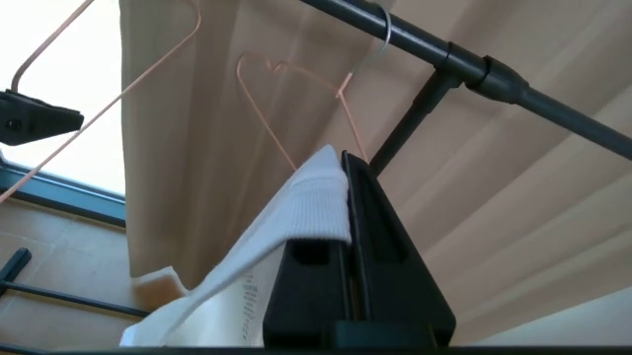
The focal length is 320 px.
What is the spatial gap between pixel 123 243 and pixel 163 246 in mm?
302

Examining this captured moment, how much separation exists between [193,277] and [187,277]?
3.2 cm

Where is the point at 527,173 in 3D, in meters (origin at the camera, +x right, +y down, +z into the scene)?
(0.400, -0.005, 0.591)

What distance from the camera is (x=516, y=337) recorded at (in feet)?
3.883

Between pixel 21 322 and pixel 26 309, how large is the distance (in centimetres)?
4.1

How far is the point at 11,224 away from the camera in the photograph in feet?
3.657

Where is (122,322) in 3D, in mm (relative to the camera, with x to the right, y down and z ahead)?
(-653, 500, 1058)

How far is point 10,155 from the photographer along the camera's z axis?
118.1 cm

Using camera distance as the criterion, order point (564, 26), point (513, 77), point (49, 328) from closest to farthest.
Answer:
1. point (513, 77)
2. point (564, 26)
3. point (49, 328)

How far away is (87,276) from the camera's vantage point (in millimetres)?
1104

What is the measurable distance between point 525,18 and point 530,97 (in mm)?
196

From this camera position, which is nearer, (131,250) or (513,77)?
(513,77)

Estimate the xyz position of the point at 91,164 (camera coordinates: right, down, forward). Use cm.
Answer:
(-85.6, -4.5, 119.4)

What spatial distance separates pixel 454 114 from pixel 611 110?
0.224 meters

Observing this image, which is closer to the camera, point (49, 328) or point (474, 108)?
point (474, 108)

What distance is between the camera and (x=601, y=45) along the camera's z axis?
415 millimetres

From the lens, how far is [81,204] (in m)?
1.211

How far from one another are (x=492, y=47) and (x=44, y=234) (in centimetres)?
147.3

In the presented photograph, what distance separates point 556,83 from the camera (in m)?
0.458

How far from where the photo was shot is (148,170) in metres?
0.773

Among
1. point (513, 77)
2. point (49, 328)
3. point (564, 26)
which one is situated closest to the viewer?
point (513, 77)

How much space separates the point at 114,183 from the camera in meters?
1.265

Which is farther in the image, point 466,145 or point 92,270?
point 92,270
